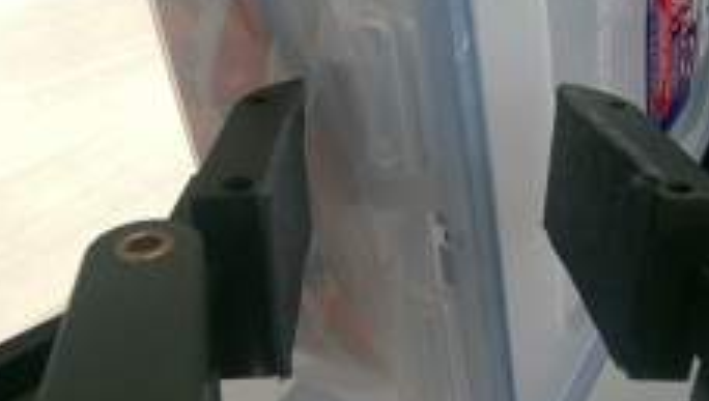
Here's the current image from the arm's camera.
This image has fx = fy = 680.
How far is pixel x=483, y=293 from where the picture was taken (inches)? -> 4.6 in.
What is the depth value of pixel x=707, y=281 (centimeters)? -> 7.8 cm.
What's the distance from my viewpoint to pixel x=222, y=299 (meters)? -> 0.086 m.
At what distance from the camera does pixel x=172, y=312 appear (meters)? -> 0.068 m.
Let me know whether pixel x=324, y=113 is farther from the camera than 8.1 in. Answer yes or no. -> No.
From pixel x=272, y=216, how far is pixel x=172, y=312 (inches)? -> 0.8 in.
